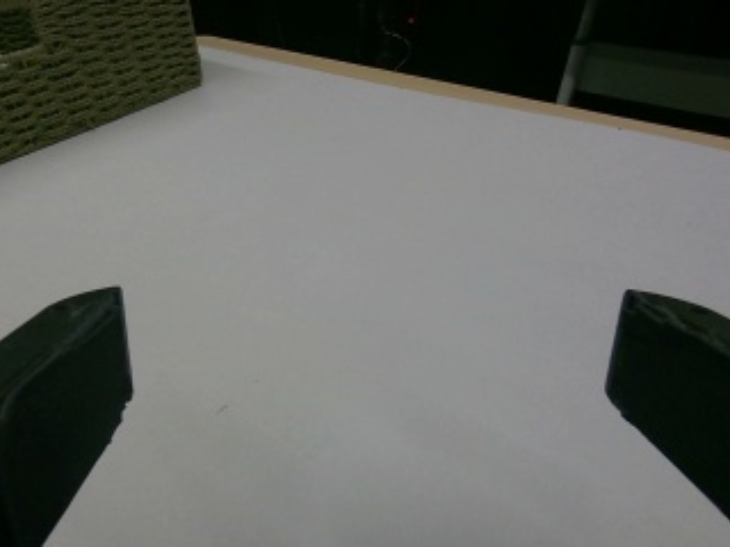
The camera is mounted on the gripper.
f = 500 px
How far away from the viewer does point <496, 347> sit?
about 236 millimeters
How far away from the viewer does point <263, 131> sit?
about 417 millimeters
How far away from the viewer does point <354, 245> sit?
about 294 millimeters
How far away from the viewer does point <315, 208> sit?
about 324 millimeters
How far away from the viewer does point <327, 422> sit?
about 202 millimeters
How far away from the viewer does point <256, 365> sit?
about 223 millimeters
